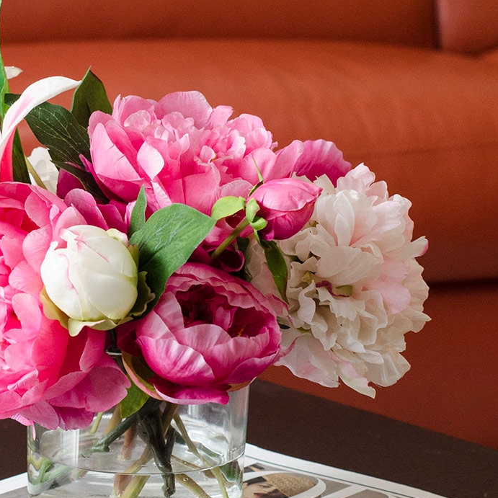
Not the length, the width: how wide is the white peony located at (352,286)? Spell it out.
One hundred twenty-two millimetres.
